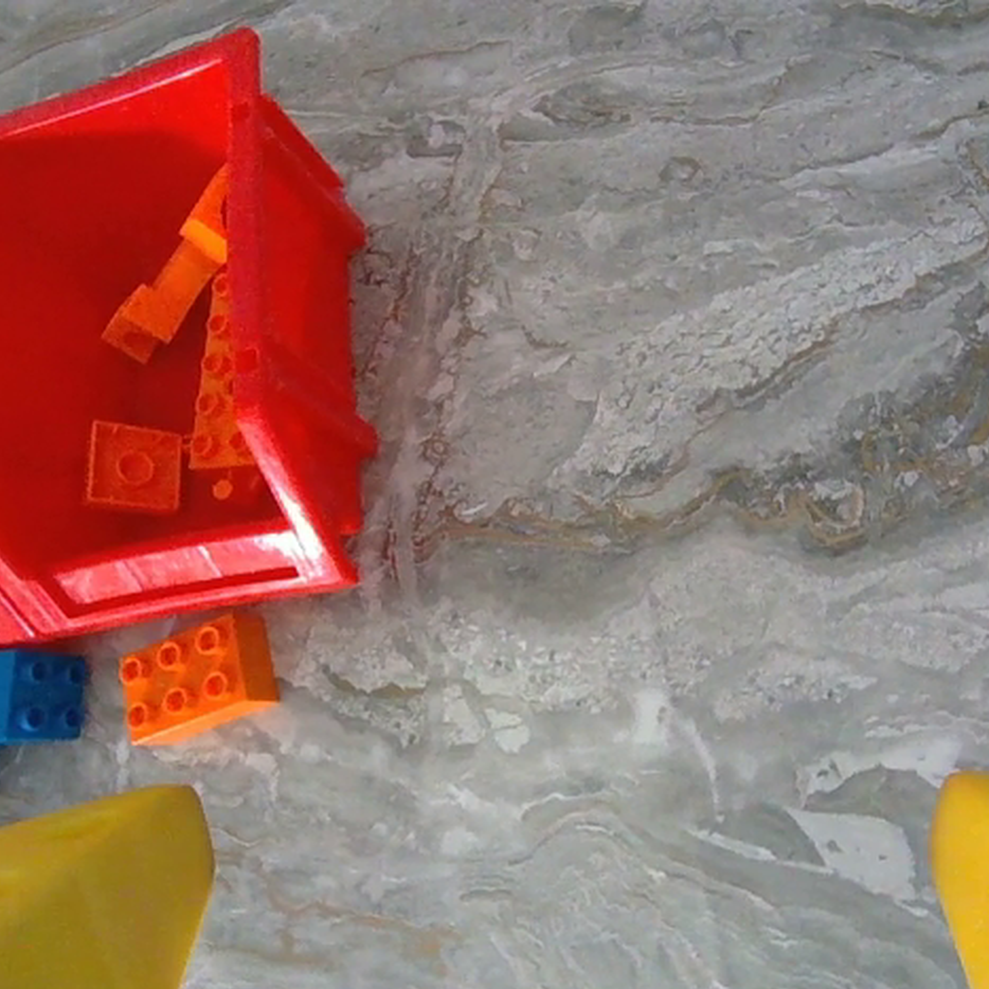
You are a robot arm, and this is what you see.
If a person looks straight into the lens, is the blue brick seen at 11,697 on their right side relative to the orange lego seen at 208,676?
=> yes
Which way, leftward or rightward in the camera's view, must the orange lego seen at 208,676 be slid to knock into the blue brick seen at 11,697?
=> leftward
